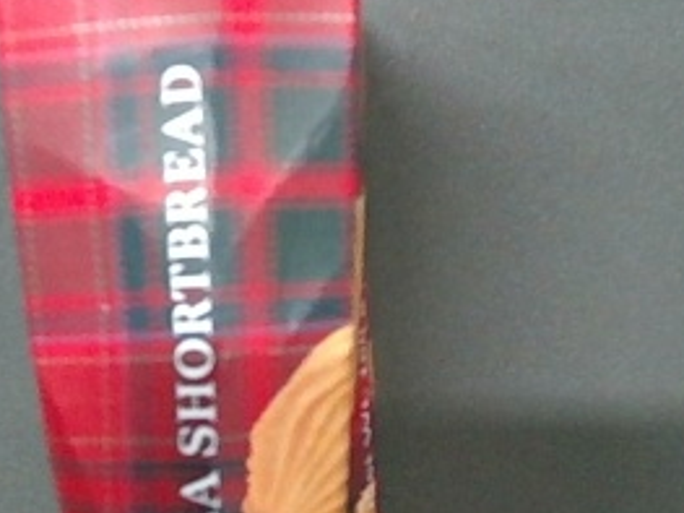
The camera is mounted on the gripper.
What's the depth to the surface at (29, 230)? 10.0 centimetres.
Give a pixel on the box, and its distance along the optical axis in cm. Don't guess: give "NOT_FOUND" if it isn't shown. (201, 376), 10.0 centimetres
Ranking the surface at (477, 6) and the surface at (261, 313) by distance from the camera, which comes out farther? The surface at (477, 6).
